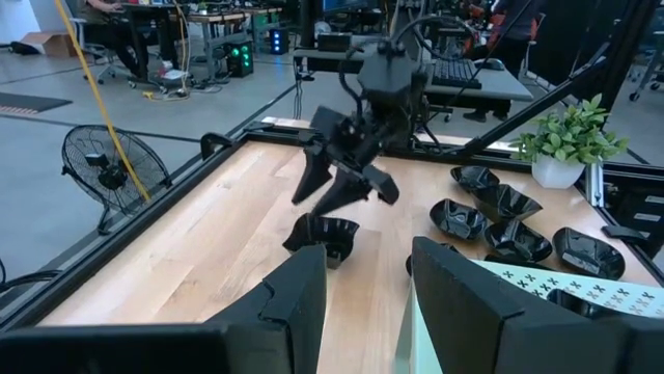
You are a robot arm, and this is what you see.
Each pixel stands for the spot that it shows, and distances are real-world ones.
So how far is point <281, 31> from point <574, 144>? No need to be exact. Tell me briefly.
6237 mm
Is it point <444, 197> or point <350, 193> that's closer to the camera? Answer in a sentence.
It looks like point <350, 193> is nearer.
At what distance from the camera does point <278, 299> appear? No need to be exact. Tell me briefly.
66 mm or so.
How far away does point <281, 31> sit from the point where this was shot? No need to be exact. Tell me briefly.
Estimated at 6016 mm.
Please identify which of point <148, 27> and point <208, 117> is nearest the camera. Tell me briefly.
Closer: point <208, 117>
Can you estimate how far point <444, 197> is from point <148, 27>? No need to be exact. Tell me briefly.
About 5092 mm apart.
